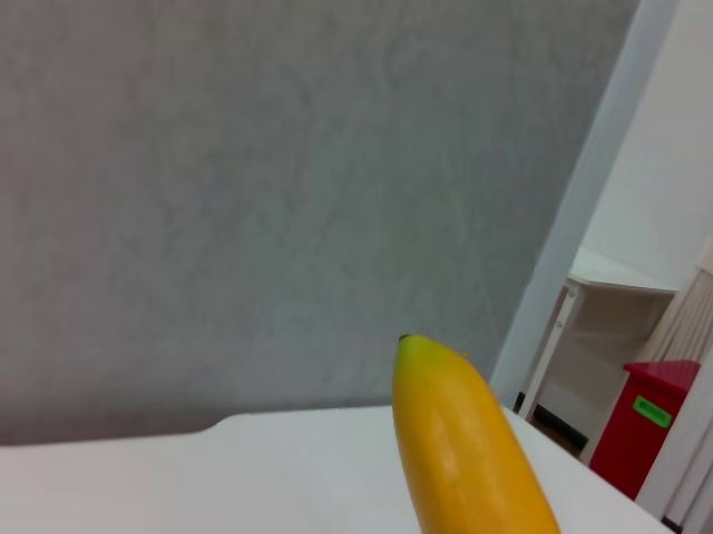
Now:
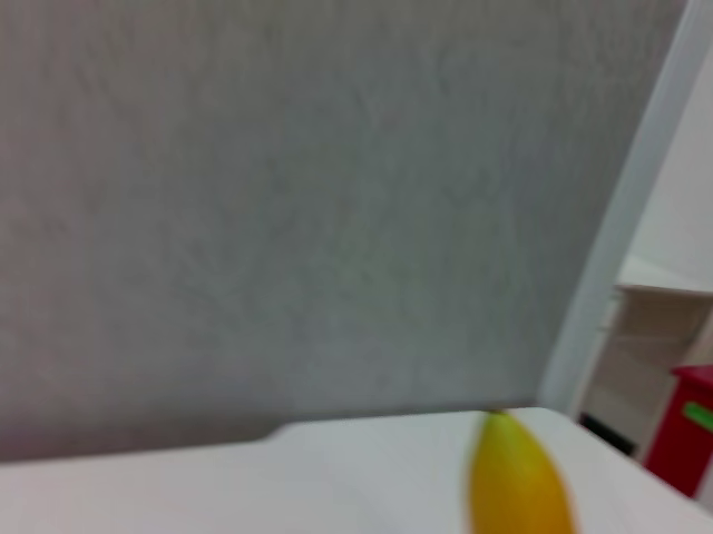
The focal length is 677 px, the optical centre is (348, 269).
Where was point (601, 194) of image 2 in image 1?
[551, 193]
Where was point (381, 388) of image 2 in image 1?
[327, 381]
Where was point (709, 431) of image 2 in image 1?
[658, 426]
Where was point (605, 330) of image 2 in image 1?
[561, 326]
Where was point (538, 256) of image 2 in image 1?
[488, 253]
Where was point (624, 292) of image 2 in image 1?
[580, 288]
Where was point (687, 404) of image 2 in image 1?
[637, 399]
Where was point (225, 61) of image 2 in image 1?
[166, 46]
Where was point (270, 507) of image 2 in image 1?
[204, 500]
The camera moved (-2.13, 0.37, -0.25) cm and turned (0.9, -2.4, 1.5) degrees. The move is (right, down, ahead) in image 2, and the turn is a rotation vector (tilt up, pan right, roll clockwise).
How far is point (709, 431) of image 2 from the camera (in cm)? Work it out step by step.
Same point in image 1: (658, 426)
Lens distortion: small
Without the rotation = (658, 426) rotated by (-0.9, 2.4, -1.5) degrees = (699, 432)
Shift in x = 699 - 709 = -10 px
Pixels from centre = 699 - 348 = 351 px
Depth = (focal length · move right - pixels from centre · move ahead) / shift = (677 · (-2.13) - 351 · (-0.25)) / (-10) = (-1442.01 - (-87.75)) / (-10) = -1354.26 / (-10) = 135.4 cm
